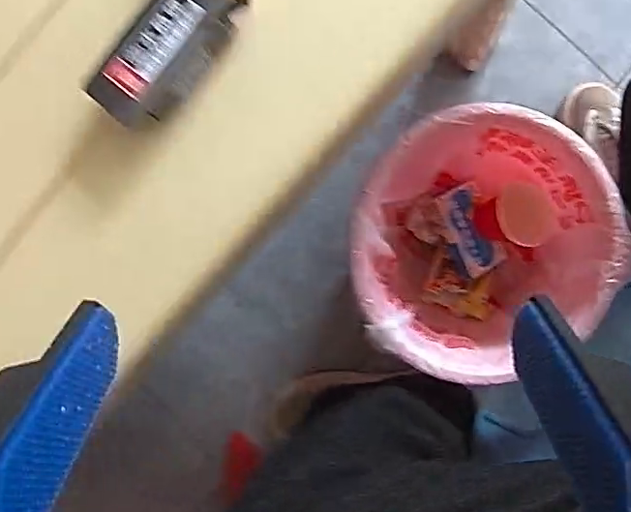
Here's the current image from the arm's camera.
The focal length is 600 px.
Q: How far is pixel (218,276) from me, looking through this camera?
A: 36.1 cm
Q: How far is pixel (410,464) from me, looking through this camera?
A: 43.8 cm
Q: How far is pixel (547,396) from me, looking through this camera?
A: 10.1 cm
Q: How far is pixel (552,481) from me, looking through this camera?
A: 38.4 cm
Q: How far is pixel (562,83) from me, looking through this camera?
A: 77.0 cm
